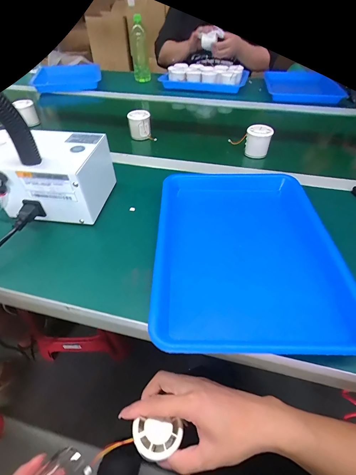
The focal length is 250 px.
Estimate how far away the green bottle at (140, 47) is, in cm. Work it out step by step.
Edge pixels: (134, 14), (143, 82)
Real size ≈ 27.5 cm
Apparent size = √((143 - 134)² + (82 - 14)²) = 69 px
Depth = focal length × real size / apparent size = 250 × 27.5 / 69 = 99.6 cm
